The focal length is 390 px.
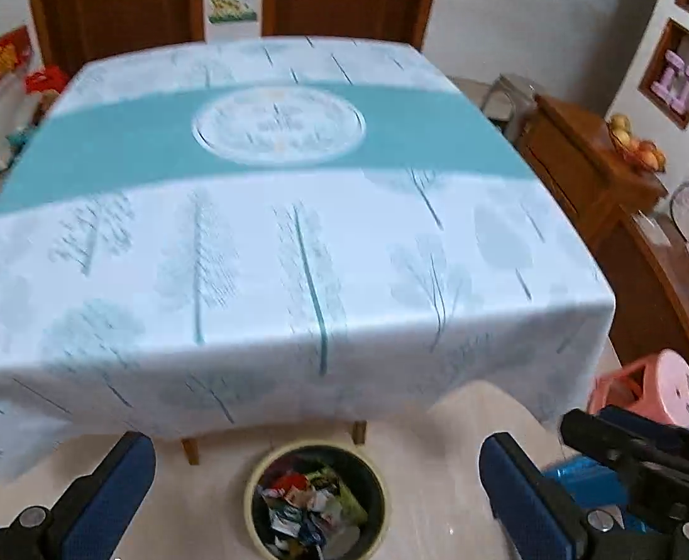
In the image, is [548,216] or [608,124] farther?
[608,124]

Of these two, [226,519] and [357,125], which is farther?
[226,519]

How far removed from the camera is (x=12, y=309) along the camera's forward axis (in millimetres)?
235

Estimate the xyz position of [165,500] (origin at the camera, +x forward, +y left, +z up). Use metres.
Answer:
(0.690, 0.396, -0.484)

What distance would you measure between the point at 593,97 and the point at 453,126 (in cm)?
301.4

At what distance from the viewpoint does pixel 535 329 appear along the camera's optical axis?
1.083 ft

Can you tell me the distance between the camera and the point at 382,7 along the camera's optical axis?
6.261 ft

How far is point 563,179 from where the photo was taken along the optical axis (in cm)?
122.3

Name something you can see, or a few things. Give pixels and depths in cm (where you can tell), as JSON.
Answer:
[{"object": "round trash bin", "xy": [254, 521], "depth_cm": 52.3}, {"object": "blue stool", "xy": [574, 483]}, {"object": "tablecloth", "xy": [276, 229], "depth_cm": 31.9}]

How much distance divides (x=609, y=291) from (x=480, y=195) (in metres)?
0.174

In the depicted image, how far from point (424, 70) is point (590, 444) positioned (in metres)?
0.665

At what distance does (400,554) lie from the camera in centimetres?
69.9

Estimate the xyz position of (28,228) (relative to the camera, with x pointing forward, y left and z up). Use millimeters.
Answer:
(289, 310, 63)

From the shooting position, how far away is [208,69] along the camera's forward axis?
0.525 m

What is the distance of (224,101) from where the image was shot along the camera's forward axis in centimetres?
45.4

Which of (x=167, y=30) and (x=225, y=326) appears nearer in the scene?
(x=225, y=326)

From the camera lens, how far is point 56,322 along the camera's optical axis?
23.6 centimetres

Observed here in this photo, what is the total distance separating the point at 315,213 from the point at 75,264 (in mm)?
215
